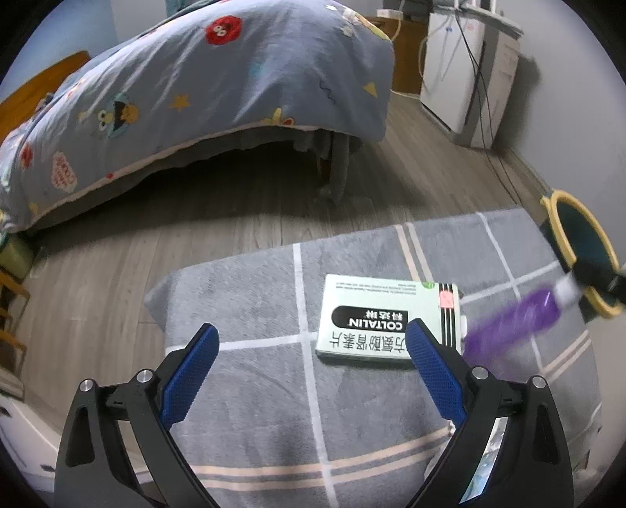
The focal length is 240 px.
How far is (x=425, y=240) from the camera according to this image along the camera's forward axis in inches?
9.92

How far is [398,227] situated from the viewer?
0.854ft

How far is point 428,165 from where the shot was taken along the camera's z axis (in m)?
0.705

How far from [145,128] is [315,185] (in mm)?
483

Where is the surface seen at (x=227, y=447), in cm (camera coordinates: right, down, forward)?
(-7.3, 15.9, 14.6)

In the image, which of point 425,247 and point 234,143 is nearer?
point 425,247

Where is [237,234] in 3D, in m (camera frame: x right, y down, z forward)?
(-0.186, -0.057, 0.567)

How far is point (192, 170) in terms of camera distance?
736 mm

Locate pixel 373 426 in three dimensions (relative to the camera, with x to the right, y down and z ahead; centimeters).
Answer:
(4.9, 13.8, 15.7)

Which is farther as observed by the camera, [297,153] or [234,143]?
[297,153]

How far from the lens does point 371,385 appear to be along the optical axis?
0.177 meters

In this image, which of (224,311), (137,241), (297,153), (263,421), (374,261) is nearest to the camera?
(263,421)

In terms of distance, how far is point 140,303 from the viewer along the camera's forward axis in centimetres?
47.1

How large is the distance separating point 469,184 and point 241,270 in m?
0.765

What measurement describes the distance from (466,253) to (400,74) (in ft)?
4.540

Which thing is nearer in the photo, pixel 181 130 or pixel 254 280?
pixel 254 280

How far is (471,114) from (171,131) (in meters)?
1.011

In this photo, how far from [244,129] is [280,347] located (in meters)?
0.479

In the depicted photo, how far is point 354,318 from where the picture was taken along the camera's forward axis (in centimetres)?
19.1

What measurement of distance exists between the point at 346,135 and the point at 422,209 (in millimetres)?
277

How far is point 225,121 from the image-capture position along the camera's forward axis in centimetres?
42.9

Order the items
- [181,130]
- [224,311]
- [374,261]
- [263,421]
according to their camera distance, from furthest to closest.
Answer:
[181,130] > [374,261] > [224,311] > [263,421]

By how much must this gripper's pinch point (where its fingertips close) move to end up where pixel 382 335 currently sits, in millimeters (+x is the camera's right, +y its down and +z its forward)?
(56, 28, 51)

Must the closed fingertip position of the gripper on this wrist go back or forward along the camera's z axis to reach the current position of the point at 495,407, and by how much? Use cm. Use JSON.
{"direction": "back", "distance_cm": 8.4}

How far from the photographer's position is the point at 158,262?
0.533 meters

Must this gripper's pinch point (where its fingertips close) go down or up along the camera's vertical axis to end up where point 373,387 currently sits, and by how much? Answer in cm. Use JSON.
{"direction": "down", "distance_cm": 7.3}

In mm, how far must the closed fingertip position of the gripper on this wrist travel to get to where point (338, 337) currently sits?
62
